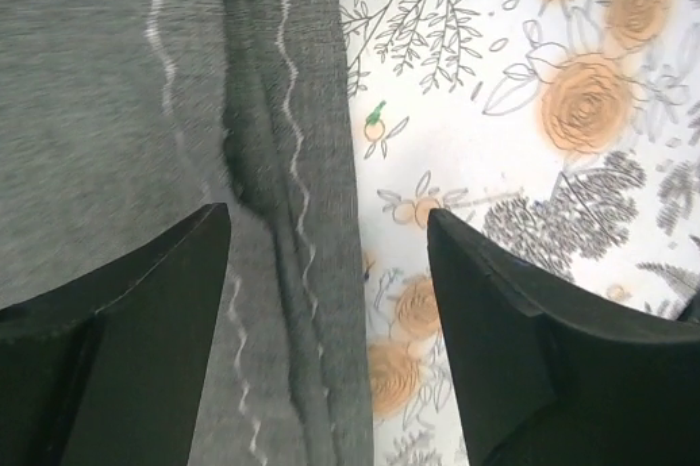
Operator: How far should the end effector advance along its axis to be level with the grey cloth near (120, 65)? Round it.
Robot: 6 cm ahead.
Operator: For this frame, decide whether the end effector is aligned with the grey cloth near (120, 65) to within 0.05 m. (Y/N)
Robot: N.
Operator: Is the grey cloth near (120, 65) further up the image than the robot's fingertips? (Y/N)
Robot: Y.
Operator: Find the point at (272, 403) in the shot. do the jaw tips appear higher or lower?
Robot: The jaw tips are higher in the shot.
